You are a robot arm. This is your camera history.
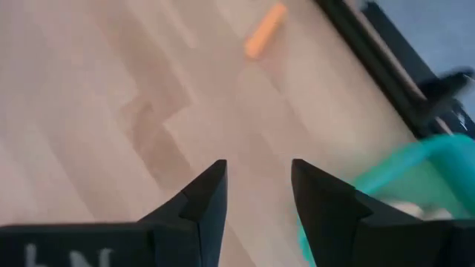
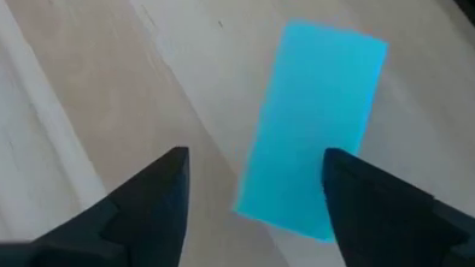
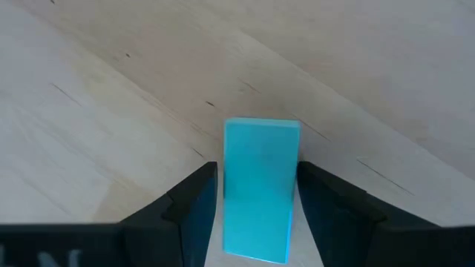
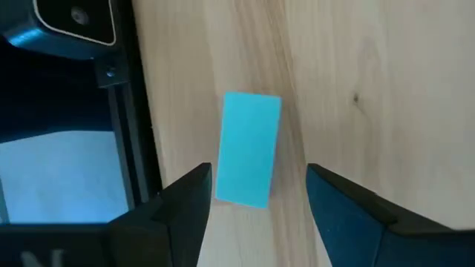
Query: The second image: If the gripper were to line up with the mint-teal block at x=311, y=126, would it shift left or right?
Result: Right.
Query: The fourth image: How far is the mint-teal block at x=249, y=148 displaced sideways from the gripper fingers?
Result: Left: 3 millimeters.
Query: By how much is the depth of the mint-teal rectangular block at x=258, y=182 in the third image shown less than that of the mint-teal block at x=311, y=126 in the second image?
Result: 28 millimeters.
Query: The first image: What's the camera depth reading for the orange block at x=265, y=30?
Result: 268 millimeters.
